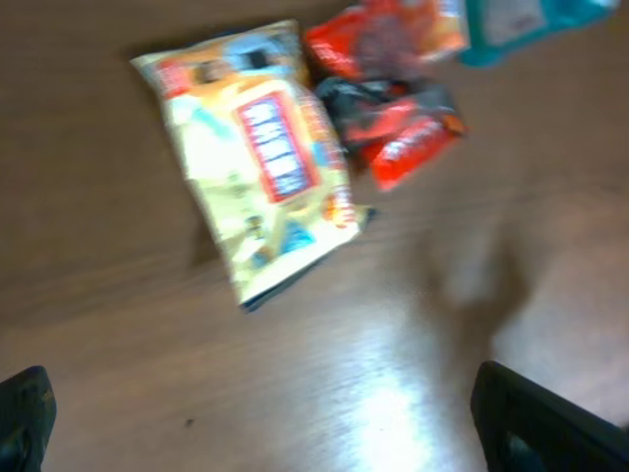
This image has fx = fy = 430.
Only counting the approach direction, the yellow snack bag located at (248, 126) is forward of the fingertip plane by 27.4 centimetres.
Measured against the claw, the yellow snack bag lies left.
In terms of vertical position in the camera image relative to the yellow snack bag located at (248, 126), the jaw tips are further down.
